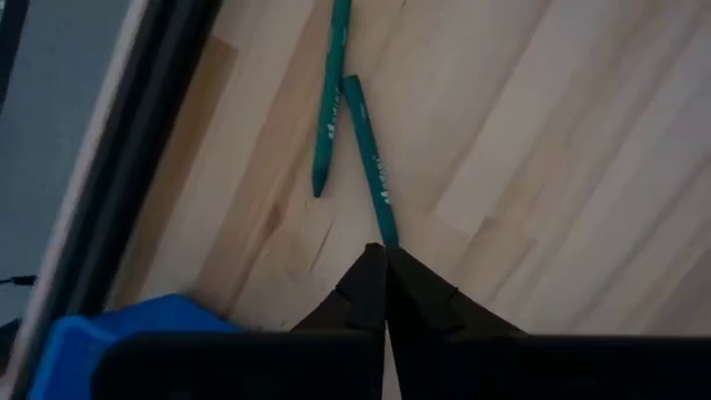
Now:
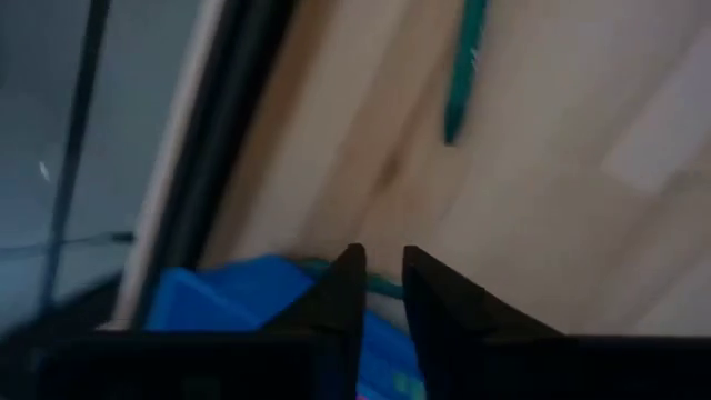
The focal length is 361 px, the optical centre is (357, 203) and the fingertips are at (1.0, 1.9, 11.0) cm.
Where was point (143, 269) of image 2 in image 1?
[42, 314]
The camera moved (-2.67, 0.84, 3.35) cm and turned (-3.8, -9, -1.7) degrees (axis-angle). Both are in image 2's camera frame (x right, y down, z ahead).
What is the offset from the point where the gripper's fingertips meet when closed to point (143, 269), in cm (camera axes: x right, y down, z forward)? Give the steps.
Same point in image 1: (42, 314)
Lens distortion: small
Corrected for the turn = (42, 314) rotated by (3.8, 9, 1.7) degrees = (132, 270)
Parallax in x = 132 − 143 = -11 px
Pixels from centre = 132 − 357 = -225 px
Depth = (focal length × move right − pixels from centre × move ahead) ÷ parallax = (361 × (-2.67) − (-225) × 3.35) ÷ (-11) = (-963.87 − (-753.75)) ÷ (-11) = -210.12 ÷ (-11) = 19.1 cm
Right of the camera ≈ -11.5 cm
Down from the camera ≈ 3.5 cm
From the fingertips = (right, down, depth) − fingertips = (-11.5, 3.5, 19.1) − (1.0, 1.9, 11.0) = (-12.5, 1.6, 8.1) cm
Between the fingers? no
